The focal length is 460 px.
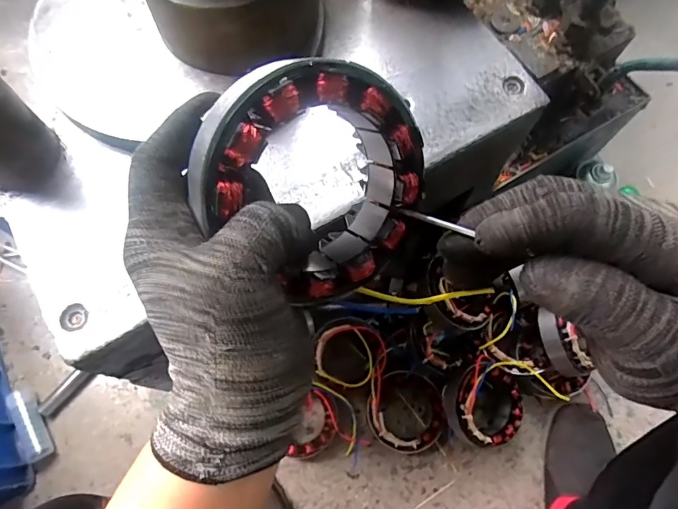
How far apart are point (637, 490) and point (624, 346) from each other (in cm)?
44.8

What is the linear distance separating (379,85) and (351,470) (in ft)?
2.13

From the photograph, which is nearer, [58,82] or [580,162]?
[58,82]

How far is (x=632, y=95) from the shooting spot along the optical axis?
0.66m

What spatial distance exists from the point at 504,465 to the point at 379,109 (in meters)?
0.70

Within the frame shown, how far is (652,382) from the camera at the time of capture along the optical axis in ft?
0.64

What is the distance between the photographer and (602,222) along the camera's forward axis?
19.4 centimetres

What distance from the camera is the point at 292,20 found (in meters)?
0.37

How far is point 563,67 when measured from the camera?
54.7 cm

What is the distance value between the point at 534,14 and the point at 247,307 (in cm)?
55.7

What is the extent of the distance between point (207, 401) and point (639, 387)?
0.598 feet

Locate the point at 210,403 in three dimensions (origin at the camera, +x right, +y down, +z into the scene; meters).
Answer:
(-0.053, 0.061, 0.186)

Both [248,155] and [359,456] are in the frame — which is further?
[359,456]

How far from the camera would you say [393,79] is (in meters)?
0.42

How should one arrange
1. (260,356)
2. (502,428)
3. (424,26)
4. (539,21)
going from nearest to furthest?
(260,356) < (424,26) < (539,21) < (502,428)

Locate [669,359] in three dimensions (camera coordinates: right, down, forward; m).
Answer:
(0.130, 0.041, 0.188)

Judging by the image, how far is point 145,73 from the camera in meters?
0.41

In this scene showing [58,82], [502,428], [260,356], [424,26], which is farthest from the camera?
[502,428]

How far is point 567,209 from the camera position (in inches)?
7.82

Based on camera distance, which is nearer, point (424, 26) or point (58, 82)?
point (58, 82)

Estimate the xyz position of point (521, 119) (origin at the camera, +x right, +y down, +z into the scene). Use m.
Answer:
(0.163, -0.121, 0.422)

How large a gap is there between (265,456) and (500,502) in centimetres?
63.6

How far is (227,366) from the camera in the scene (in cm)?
17.9
